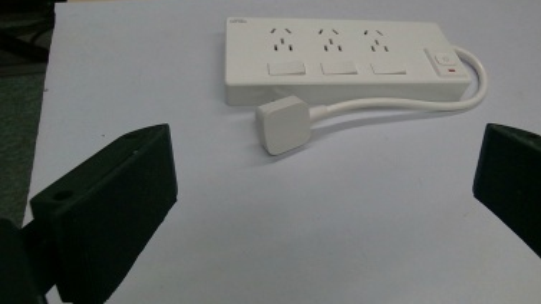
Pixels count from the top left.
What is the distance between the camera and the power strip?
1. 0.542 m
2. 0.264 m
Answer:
2
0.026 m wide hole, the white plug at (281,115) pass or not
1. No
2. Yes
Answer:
1
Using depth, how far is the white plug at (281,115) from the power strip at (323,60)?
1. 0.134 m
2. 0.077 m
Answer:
2
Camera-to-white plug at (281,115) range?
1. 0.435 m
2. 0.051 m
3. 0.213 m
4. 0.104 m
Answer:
3
